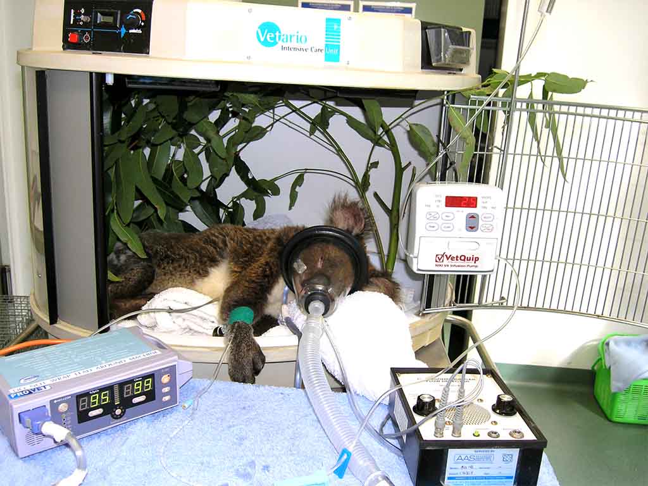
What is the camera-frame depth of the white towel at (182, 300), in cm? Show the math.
Edge pixels: (136, 317), (218, 320)
Physical size across the line of sight: about 22.5 cm
Size in pixels = sqrt((218 - 136)^2 + (320 - 317)^2) = 82 px
Focal length: about 550 px
Distance from the camera = focal length * physical size / size in pixels = 550 * 22.5 / 82 = 150.9 cm
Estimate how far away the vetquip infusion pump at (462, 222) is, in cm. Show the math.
Edge pixels: (407, 228), (503, 228)
Physical size across the line of sight: about 18.8 cm
Size in pixels = 503 - 407 = 96 px
Distance from the camera = focal length * physical size / size in pixels = 550 * 18.8 / 96 = 107.7 cm
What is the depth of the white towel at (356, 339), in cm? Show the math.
Edge pixels: (291, 295), (366, 398)
Physical size across the line of sight: about 26.8 cm
Size in pixels = sqrt((366 - 291)^2 + (398 - 295)^2) = 127 px
Distance from the camera = focal length * physical size / size in pixels = 550 * 26.8 / 127 = 116.1 cm
